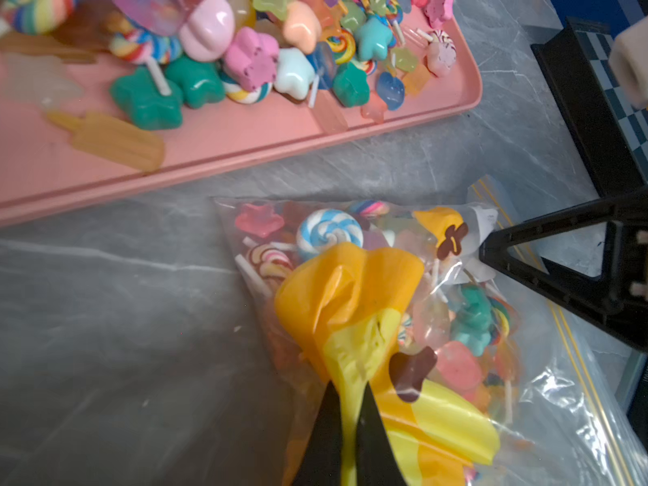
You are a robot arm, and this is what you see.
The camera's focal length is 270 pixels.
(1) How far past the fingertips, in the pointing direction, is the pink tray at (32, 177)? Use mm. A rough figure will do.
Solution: around 26 millimeters
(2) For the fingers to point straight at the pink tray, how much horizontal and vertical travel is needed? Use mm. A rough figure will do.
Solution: left 104 millimeters / up 64 millimeters
